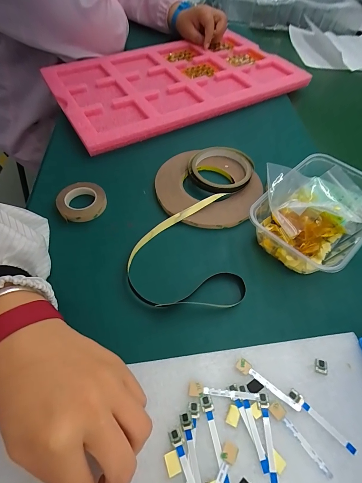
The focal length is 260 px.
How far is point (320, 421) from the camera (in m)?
0.22
